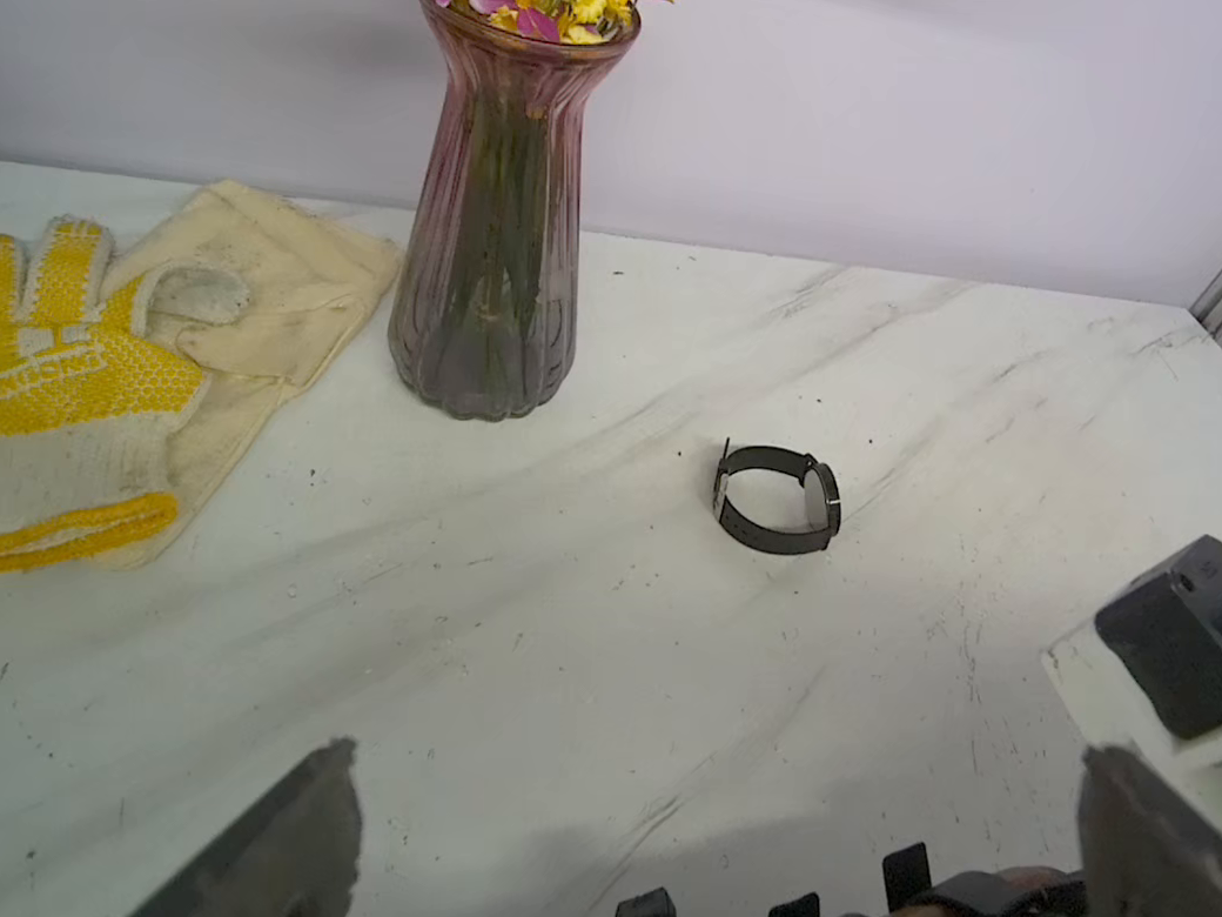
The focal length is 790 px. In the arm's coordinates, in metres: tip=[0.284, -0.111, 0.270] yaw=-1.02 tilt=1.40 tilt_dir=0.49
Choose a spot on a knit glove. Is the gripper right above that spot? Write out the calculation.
Knit glove: pixel (21, 369)
Spot straight below the gripper: below the picture
Gap right in the picture ≈ -0.259 m
Gap up in the picture ≈ 0.228 m
Picture right, in the arm's axes = (cos(yaw), sin(yaw)) = (cos(-1.02), sin(-1.02)) = (0.523, -0.852)
Picture up, in the arm's axes = (-sin(yaw), cos(yaw)) = (0.852, 0.523)
Move = gap right · picture right + gap up · picture up = -0.259 · (0.523, -0.852) + 0.228 · (0.852, 0.523) = (0.059, 0.340) m
Goal = tip + move = (0.284, -0.111) + (0.059, 0.340) = (0.343, 0.229) m
Distance to move = √(0.059² + 0.340²) = 0.345 m
Lined up (within 0.02 m)? 0.345 ≥ 0.02, so no
